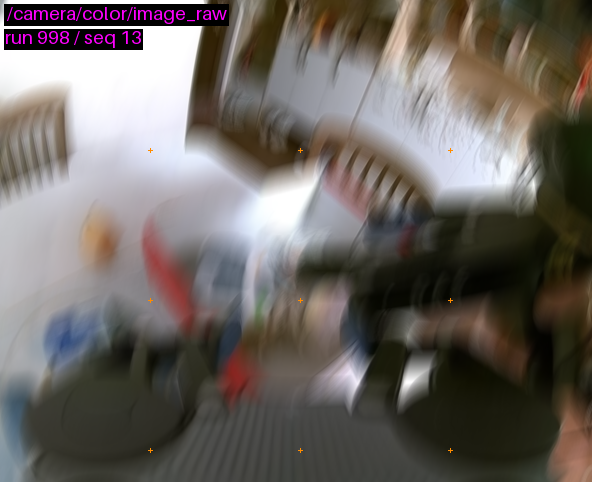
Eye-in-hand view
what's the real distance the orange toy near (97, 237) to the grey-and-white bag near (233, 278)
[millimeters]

192 mm

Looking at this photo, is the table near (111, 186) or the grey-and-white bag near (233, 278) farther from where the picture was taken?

the table

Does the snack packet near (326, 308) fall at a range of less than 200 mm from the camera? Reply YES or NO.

NO

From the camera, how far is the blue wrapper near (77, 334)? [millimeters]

229 mm

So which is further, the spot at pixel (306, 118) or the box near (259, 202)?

the spot at pixel (306, 118)

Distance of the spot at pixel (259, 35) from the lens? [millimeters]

2215 mm

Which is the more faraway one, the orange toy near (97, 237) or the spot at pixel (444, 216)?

the orange toy near (97, 237)

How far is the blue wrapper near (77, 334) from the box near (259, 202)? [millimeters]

283 mm

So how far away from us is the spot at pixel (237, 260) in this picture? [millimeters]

319 mm

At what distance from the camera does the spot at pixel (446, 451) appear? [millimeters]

36 mm

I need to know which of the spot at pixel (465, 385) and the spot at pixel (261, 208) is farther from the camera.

the spot at pixel (261, 208)

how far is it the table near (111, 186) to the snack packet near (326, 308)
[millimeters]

424 mm

